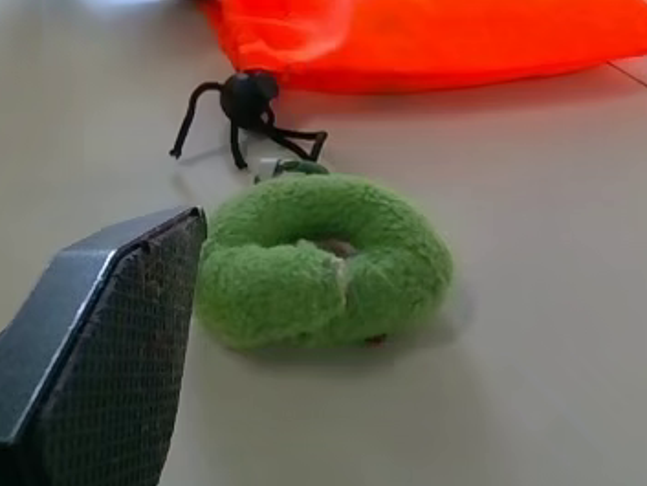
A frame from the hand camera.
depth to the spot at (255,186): 0.201 metres.
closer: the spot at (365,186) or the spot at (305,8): The spot at (365,186).
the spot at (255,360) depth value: 0.181 metres.
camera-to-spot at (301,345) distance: 0.185 metres.
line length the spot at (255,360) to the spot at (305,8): 0.159 metres.
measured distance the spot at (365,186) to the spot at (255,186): 0.030 metres.
